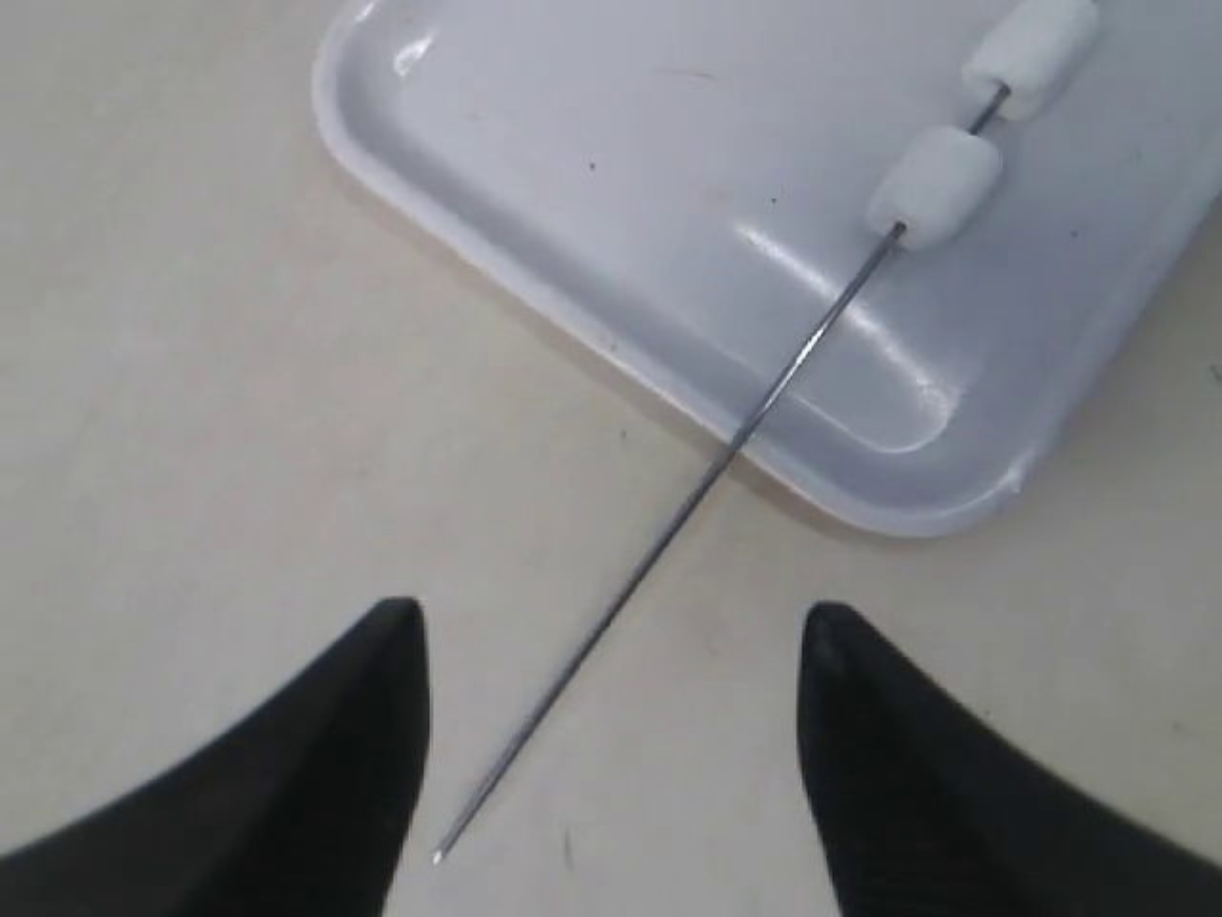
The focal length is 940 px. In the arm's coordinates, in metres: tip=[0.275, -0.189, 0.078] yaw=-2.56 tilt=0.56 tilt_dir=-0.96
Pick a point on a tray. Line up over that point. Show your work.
Tray: pixel (571, 193)
Spot straight below the gripper: (622, 640)
Gap right in the picture ≈ -0.012 m
Gap up in the picture ≈ 0.106 m
Picture right, in the arm's axes = (cos(yaw), sin(yaw)) = (cos(-2.56), sin(-2.56)) = (-0.836, -0.549)
Picture up, in the arm's axes = (-sin(yaw), cos(yaw)) = (0.549, -0.836)
Move = gap right · picture right + gap up · picture up = -0.012 · (-0.836, -0.549) + 0.106 · (0.549, -0.836) = (0.068, -0.082) m
New position = tip + move = (0.275, -0.189) + (0.068, -0.082) = (0.343, -0.271) m
Length of the move = √(0.068² + (-0.082)²) = 0.107 m
Lined up to begin with (within 0.02 m)? 0.107 ≥ 0.02, so no
